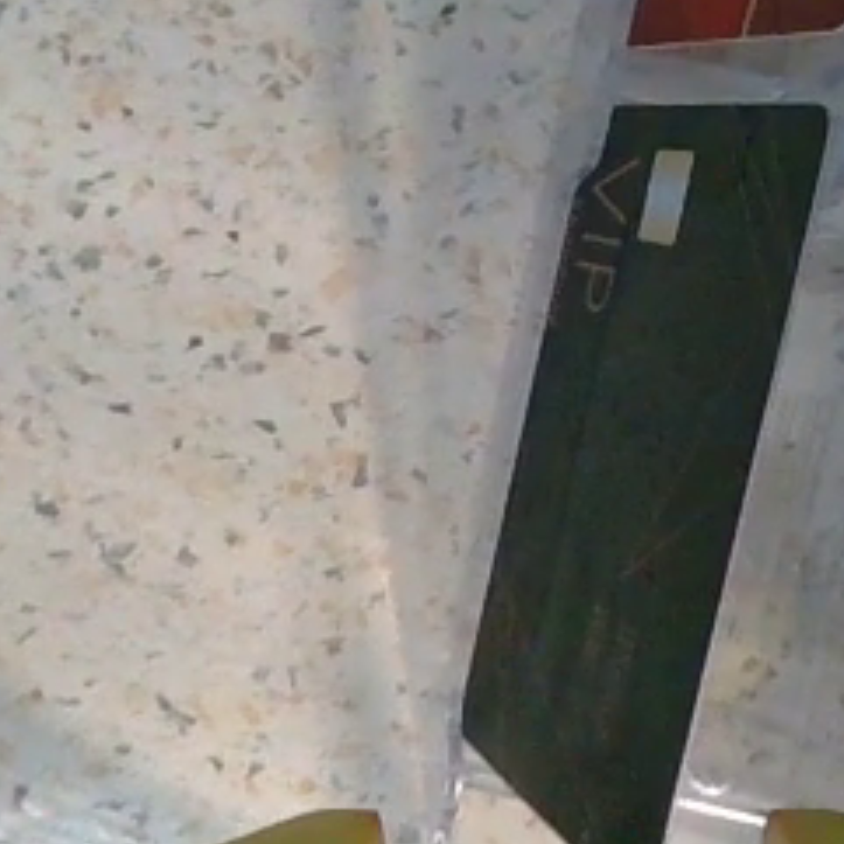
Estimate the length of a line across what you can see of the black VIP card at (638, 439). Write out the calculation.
Real span ≈ 8.5 cm
Edge pixels: (551, 826), (714, 105)
Span in pixels = √((714 - 551)² + (826 - 105)²) = 739 px
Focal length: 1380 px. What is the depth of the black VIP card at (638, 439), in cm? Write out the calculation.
Depth = focal length × real span / span in pixels = 1380 × 8.5 / 739 = 15.9 cm
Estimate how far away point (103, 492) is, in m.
0.192
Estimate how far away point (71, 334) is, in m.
0.190
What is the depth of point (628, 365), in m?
0.161
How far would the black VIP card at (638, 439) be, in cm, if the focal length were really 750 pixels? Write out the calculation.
Depth = focal length × real span / span in pixels = 750 × 8.5 / 739 = 8.6 cm
